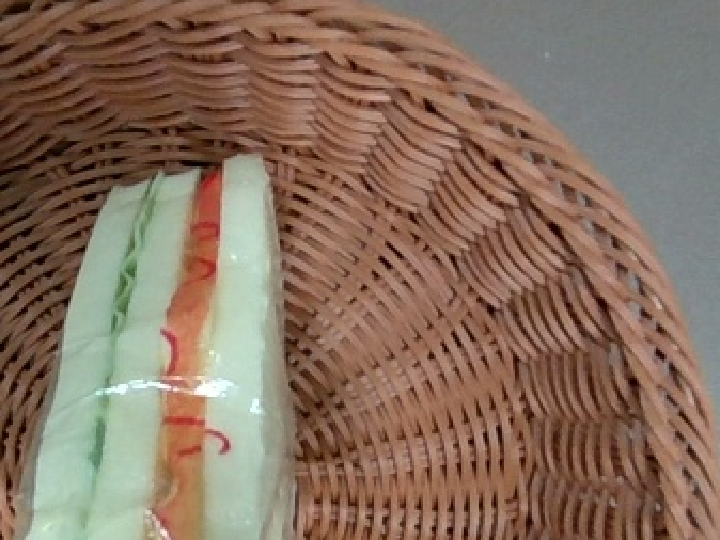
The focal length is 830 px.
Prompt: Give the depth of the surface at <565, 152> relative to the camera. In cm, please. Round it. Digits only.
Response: 20

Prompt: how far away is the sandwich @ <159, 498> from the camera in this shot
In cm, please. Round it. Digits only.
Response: 16

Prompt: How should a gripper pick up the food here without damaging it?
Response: Grip it gently by its sides, since squeezing hard could crush the soft layers.

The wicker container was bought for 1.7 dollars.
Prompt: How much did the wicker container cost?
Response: The wicker container cost 1.7 dollars.

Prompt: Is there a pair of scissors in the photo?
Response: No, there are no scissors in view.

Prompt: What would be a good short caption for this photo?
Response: Wrapped sandwich in a wicker basket

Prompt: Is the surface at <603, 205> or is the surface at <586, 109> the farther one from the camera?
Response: surface at <586, 109>

